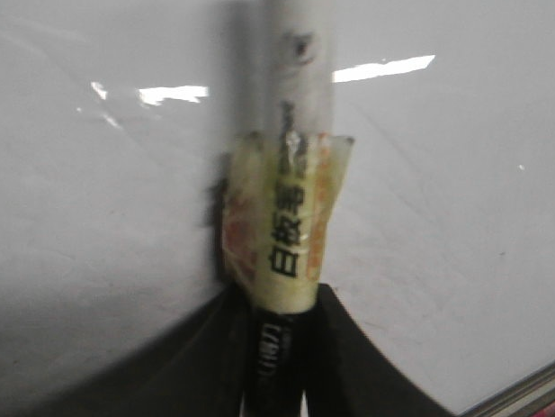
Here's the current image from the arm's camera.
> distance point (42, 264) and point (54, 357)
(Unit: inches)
approximately 0.9 inches
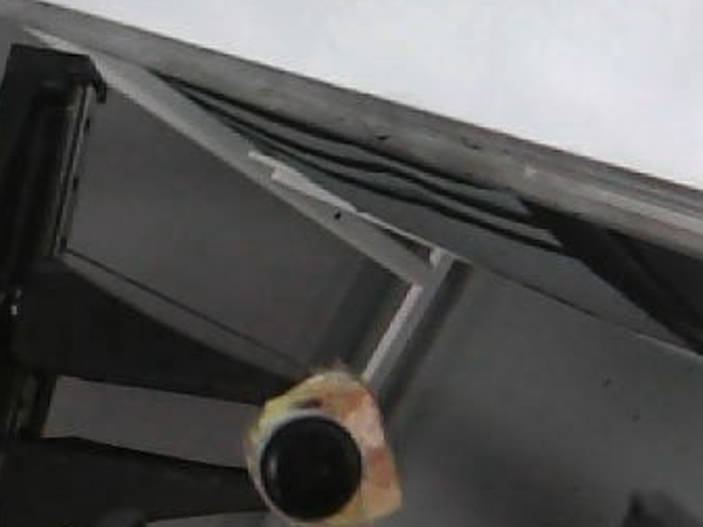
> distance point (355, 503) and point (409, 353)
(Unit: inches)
approximately 50.8 inches
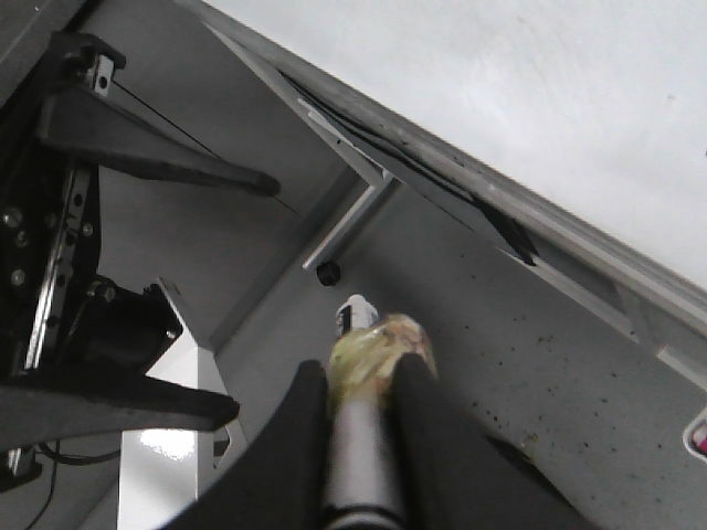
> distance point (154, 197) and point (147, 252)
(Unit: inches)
approximately 5.6 inches
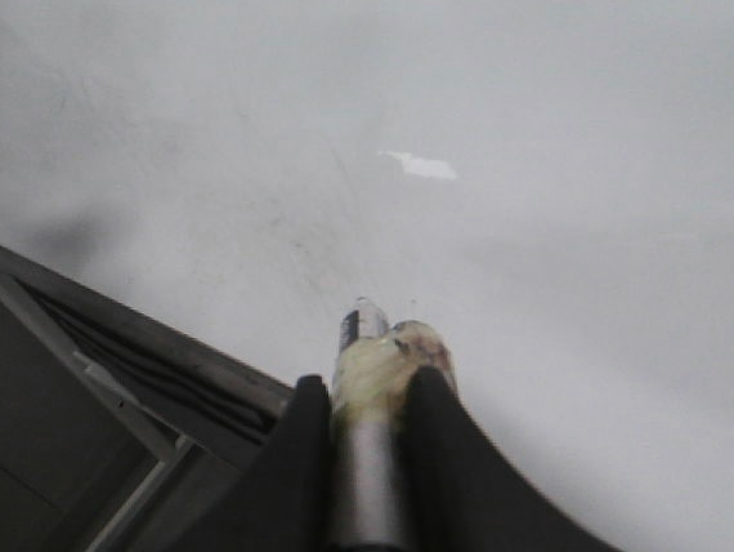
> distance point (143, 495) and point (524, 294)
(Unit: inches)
approximately 50.1 inches
